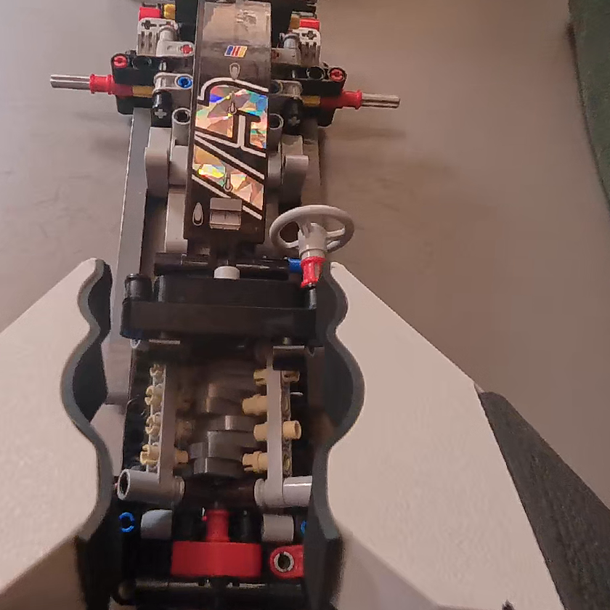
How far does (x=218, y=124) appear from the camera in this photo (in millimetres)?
172

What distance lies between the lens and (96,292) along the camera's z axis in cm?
11.6

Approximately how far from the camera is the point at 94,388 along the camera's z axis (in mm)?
102

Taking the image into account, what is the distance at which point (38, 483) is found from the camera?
7.1cm

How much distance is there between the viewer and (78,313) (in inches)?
4.12

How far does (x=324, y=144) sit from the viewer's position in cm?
24.7

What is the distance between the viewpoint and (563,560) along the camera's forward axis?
0.238 ft

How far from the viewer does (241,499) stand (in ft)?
0.495
